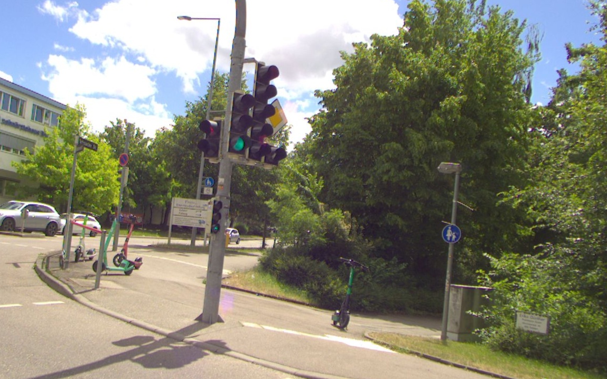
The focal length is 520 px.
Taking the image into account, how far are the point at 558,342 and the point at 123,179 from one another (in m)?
36.7

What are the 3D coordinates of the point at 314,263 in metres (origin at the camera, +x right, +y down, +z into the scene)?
(0.33, 2.39, 17.62)

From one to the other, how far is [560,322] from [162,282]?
8029 millimetres

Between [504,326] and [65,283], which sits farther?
[504,326]

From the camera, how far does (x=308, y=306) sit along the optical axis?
15086 millimetres

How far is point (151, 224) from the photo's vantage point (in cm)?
6080

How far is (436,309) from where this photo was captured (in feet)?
70.1

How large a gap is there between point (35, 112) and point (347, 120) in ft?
102

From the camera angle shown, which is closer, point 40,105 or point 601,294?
point 601,294

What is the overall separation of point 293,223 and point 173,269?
5.52 meters

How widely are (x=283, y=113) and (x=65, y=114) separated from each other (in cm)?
3966

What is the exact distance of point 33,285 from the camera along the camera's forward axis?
8.45m

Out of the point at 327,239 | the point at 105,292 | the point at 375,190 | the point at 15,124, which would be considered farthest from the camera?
the point at 15,124

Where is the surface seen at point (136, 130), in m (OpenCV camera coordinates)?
(-18.47, -6.27, 56.13)

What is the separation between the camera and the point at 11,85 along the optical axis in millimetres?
38942

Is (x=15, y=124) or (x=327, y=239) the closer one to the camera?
(x=327, y=239)

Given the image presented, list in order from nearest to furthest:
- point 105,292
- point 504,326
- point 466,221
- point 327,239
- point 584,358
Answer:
point 105,292
point 584,358
point 504,326
point 327,239
point 466,221

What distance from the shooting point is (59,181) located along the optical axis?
38.1 metres

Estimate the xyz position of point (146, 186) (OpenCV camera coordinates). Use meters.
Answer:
(-16.43, -0.33, 52.93)

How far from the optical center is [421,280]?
23473 millimetres

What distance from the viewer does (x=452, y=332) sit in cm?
1296

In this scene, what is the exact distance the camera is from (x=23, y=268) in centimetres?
1032

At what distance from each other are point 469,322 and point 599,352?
353 cm
